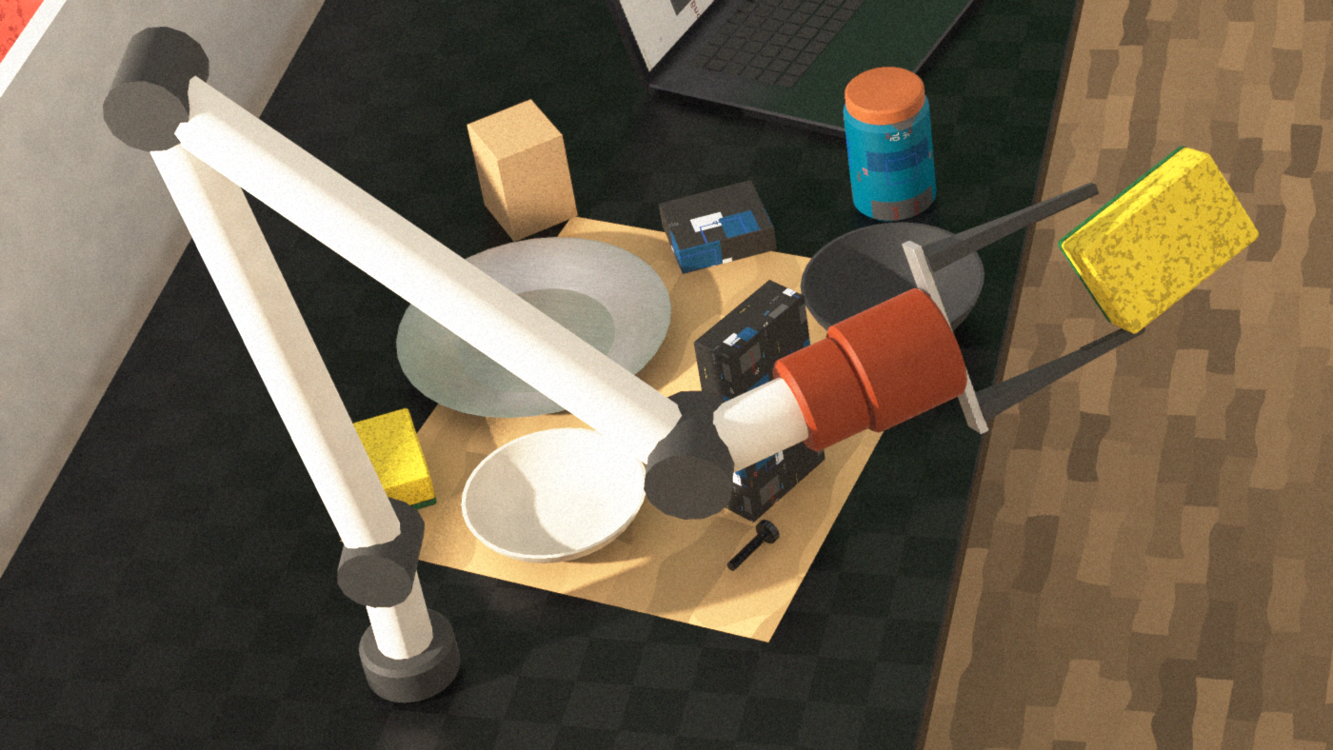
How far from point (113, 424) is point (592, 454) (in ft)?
1.411

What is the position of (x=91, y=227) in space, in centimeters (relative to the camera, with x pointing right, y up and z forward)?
(-49.7, 12.7, 239.2)

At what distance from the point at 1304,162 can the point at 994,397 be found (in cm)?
203.1

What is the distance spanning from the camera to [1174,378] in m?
3.365

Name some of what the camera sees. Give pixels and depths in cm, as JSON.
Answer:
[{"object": "box", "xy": [523, 169], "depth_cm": 241.4}, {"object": "bolt", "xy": [762, 536], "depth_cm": 211.6}]

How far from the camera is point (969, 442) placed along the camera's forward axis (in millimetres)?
2184

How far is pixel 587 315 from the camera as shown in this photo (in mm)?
2358

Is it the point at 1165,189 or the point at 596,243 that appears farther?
the point at 596,243

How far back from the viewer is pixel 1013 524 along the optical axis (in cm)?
321.2

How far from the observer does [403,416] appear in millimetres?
2244

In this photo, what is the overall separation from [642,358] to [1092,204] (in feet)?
4.890

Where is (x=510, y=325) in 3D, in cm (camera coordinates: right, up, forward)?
(-9.5, 3.0, 169.6)

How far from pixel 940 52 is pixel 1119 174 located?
1.145 m

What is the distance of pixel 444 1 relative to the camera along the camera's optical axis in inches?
108.94

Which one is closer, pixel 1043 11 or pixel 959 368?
pixel 959 368

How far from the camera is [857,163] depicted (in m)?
2.376

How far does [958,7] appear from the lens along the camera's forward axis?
262.0 centimetres

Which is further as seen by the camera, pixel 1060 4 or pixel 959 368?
pixel 1060 4
